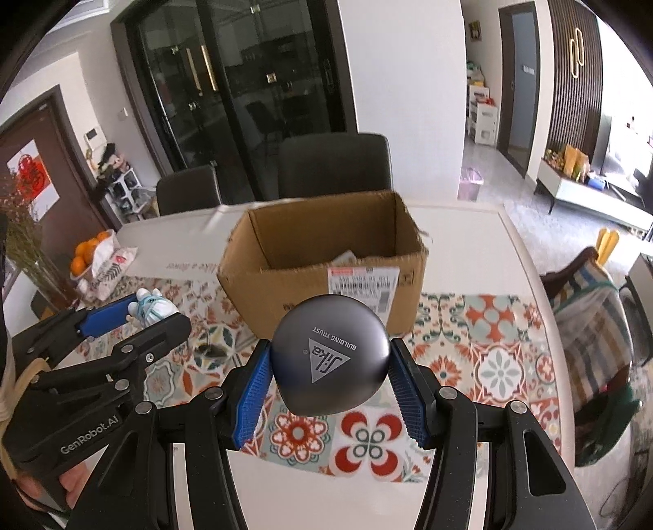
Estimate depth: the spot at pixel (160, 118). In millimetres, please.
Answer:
1294 mm.
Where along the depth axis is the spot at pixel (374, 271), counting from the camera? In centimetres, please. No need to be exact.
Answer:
25 cm.
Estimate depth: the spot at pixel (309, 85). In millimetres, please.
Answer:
1097 mm.
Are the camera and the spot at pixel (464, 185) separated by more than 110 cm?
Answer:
Yes.
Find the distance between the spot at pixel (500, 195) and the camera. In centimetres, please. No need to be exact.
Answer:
180 cm.
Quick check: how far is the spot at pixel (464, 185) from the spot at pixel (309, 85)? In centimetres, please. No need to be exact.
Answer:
125 cm.
